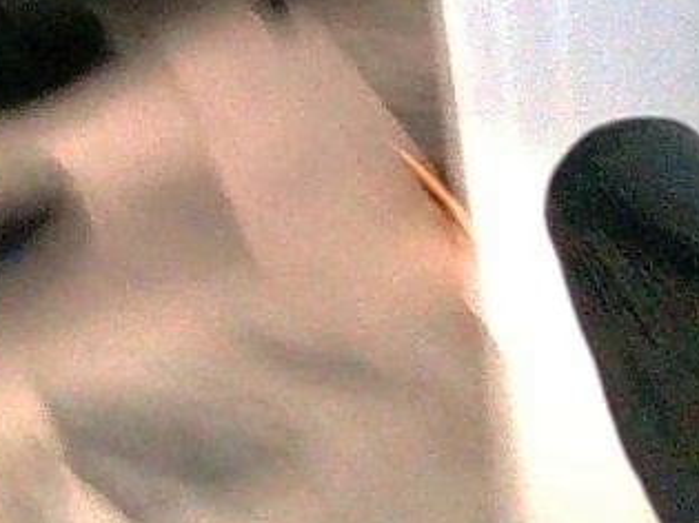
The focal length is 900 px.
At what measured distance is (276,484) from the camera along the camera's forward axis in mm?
934

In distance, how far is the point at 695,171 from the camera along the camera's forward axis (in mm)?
88

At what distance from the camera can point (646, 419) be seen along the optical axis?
9.2 centimetres

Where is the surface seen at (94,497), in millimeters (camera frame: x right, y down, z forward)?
(-271, 249, 950)

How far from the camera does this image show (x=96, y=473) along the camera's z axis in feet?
3.178

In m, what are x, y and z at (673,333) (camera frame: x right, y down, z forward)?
(0.028, 0.006, 0.085)

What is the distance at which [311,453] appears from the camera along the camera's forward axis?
3.112ft

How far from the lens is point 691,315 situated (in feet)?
0.268

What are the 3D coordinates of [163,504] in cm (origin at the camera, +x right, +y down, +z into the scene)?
(-19.4, 24.8, 93.6)

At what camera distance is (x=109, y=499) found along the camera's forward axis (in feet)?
3.103

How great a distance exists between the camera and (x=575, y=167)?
3.79 inches

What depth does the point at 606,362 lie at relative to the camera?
3.89 inches

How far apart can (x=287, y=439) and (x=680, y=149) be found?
0.896m
